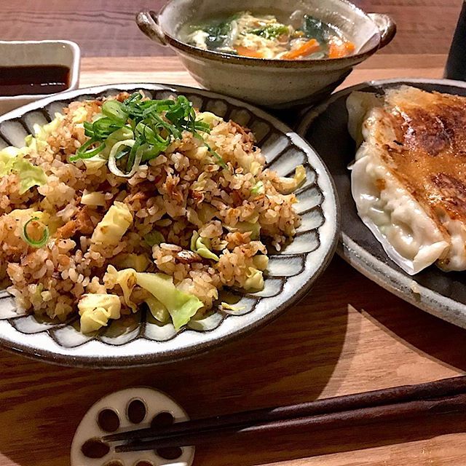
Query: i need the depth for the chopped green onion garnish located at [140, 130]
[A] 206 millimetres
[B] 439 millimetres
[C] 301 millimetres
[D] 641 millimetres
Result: [B] 439 millimetres
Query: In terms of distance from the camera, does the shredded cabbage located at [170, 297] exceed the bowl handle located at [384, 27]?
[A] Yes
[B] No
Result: [B] No
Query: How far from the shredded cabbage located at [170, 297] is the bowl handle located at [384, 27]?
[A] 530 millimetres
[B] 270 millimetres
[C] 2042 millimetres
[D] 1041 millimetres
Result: [B] 270 millimetres
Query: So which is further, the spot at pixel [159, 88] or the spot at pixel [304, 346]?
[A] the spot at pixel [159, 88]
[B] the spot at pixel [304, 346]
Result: [A] the spot at pixel [159, 88]
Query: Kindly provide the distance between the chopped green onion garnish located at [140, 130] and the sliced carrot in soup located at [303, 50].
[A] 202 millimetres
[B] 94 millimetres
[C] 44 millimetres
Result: [A] 202 millimetres
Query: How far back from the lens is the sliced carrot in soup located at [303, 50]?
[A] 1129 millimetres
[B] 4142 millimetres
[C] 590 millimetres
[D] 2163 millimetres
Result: [C] 590 millimetres
